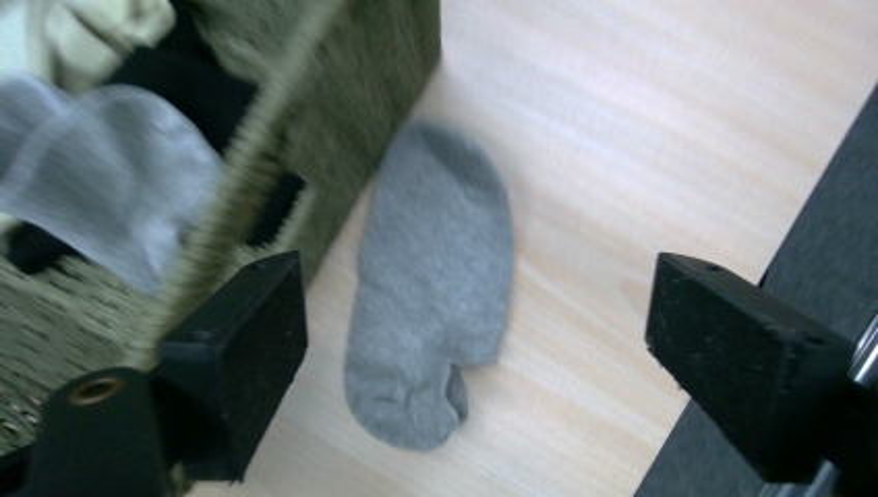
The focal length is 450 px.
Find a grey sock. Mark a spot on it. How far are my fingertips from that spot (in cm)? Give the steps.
Where the fingertips would meet: pixel (473, 274), depth ≈ 11.2 cm
Grey sock: pixel (427, 322), depth ≈ 22.5 cm
Forward = object depth - fingertip depth = 22.5 - 11.2 = 11.3 cm
Right of the fingertips ≈ -1.4 cm
Down from the fingertips ≈ 3.0 cm
Distance = √(forward² + right² + down²) = √(11.3² + (-1.4)² + 3.0²) = 11.8 cm
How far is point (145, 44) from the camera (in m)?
0.192
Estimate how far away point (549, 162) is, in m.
0.227
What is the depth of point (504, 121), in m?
0.227
